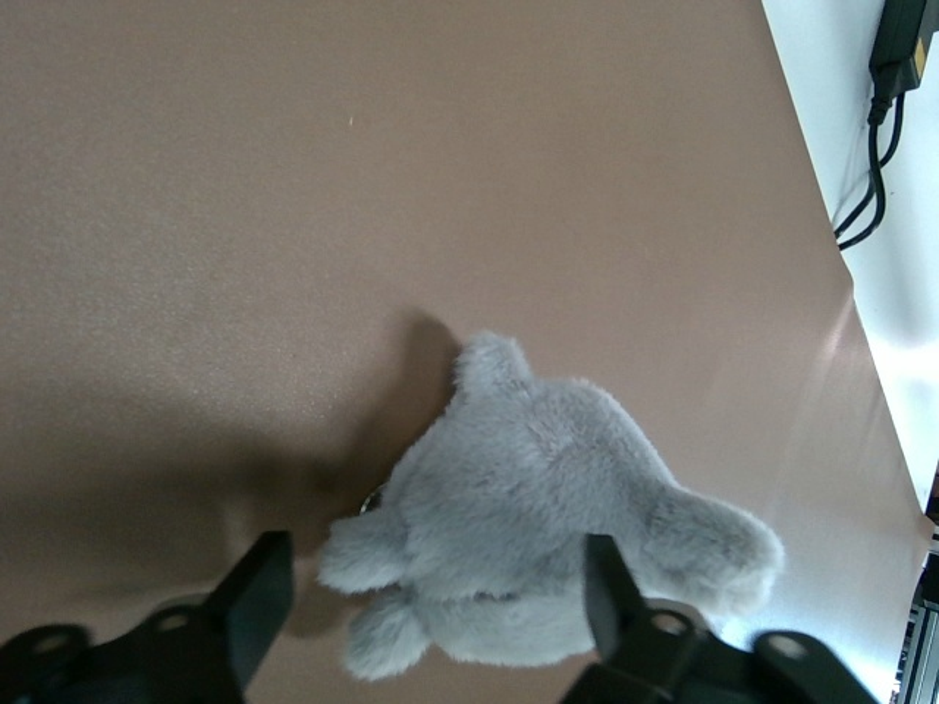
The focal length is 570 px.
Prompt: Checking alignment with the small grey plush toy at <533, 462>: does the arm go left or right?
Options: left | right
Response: right

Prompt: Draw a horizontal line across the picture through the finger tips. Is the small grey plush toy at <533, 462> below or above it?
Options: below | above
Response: above

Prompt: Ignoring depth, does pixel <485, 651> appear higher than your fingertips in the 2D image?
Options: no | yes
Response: no

